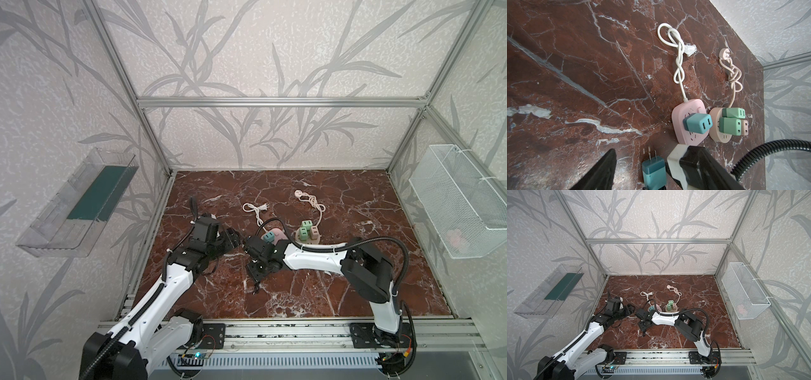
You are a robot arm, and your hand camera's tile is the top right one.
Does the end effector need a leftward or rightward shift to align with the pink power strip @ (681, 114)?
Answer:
right
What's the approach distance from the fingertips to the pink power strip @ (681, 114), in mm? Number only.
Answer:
133
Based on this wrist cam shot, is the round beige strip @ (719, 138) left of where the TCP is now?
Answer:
no
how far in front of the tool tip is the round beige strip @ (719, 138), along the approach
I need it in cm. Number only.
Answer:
16.1
